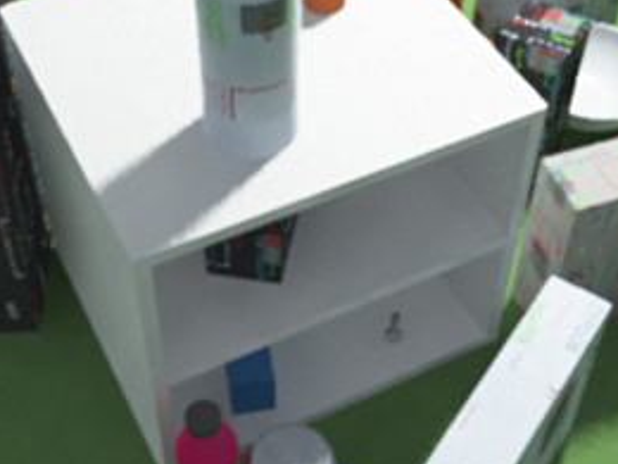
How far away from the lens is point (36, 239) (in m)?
1.17

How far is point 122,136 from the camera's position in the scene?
0.90m

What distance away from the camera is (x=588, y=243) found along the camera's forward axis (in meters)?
1.06

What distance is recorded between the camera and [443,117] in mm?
913

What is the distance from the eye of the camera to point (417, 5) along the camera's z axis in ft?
3.30

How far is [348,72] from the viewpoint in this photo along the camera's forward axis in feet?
3.11

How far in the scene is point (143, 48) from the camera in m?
0.96
